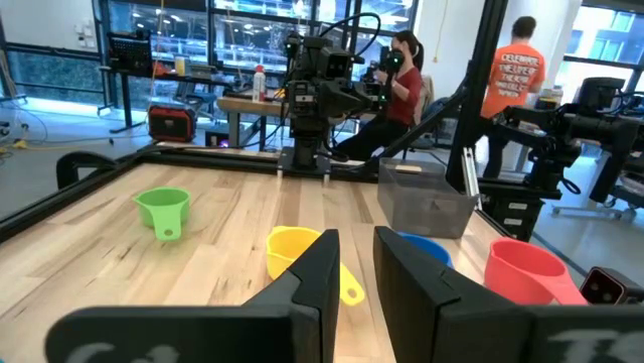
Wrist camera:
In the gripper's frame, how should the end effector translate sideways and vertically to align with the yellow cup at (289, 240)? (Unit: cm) left by 5.6, down by 15.1
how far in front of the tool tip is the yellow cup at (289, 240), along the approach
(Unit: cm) 26.7
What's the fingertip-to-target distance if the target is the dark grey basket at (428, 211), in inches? 17.4
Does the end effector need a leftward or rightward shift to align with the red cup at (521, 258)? right
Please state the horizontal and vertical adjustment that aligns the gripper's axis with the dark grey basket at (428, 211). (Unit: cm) right by 15.4, down by 16.3
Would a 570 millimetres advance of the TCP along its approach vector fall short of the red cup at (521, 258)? no
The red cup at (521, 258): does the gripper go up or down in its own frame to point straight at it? down
